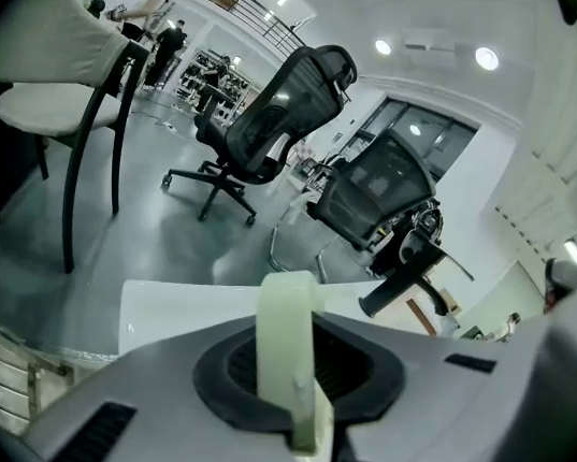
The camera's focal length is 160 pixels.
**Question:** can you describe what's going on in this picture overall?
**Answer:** it's a tilted, wide-angle view of a bright indoor workspace with a shiny grey floor, white walls and round ceiling lights. a few chairs stand around, including black mesh-backed ones, and someone in dark clothes is in the background. a gripper with a pale upright piece in the middle fills the bottom of the frame.

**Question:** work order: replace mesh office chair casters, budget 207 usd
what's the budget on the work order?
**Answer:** the budget is 207 usd.

**Question:** Point (195, 183) and point (161, 309): which of them is farther from the lens?
**Answer:** Point (195, 183) is more distant.

**Question:** Is point (313, 269) out past 0.7 metres from the camera?
**Answer:** Yes

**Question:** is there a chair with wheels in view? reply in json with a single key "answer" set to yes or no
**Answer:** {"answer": "yes"}

**Question:** How far apart are the point located at (409, 270) and point (161, 309) in real space, point to point?
**Answer:** approx 0.34 metres

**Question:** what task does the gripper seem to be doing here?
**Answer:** no clear task is visible; the gripper just seems to be held up in a room with chairs.

**Question:** For this image, determine the depth of the point located at (409, 270).
**Answer:** Looks like 0.23 metres.

